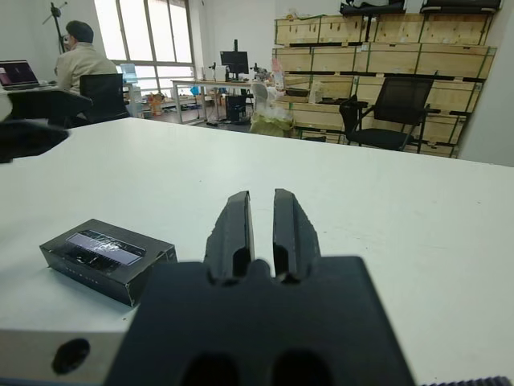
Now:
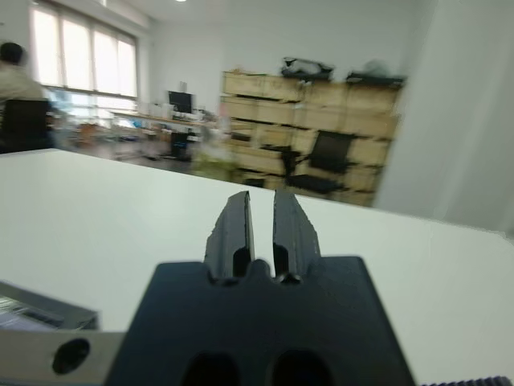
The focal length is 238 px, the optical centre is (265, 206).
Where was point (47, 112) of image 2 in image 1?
[117, 86]
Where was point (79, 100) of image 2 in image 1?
[142, 71]
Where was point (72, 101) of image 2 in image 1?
[136, 73]
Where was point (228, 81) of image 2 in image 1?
[280, 30]
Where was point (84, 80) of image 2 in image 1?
[145, 50]
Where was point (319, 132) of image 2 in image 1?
[386, 77]
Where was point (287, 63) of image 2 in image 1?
[347, 1]
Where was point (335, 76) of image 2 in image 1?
[406, 7]
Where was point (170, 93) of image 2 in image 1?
[222, 53]
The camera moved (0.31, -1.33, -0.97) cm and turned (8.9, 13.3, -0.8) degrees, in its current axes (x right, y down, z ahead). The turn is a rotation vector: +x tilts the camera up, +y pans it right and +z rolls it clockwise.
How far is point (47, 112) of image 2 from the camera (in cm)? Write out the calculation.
Same point in image 1: (117, 86)
Lens distortion: small
Corrected for the turn = (117, 86) rotated by (-8.9, -13.3, 0.8) degrees = (43, 109)
Parallax in x = 43 - 47 = -4 px, too small to triangulate
Depth by eye ~ 193.5 cm
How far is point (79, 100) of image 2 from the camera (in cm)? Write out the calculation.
Same point in image 1: (142, 71)
Lens distortion: small
Corrected for the turn = (142, 71) rotated by (-8.9, -13.3, 0.8) degrees = (77, 97)
Parallax in y = 97 - 100 = -3 px, too small to triangulate
Depth by eye ~ 428.2 cm
